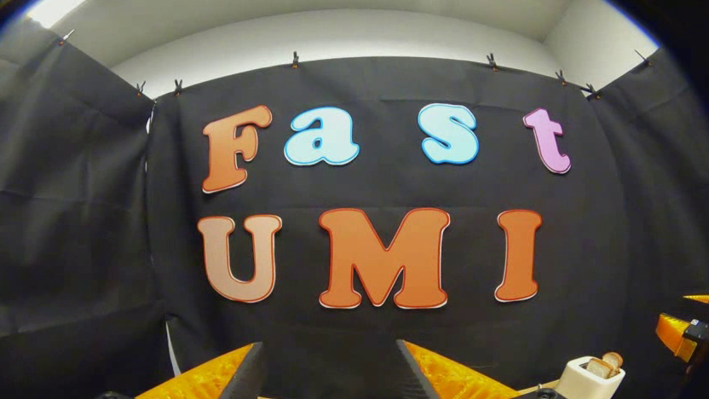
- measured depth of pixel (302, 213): 0.760 m.
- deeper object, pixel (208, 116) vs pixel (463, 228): Pixel (208, 116).
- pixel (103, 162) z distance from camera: 0.629 m.
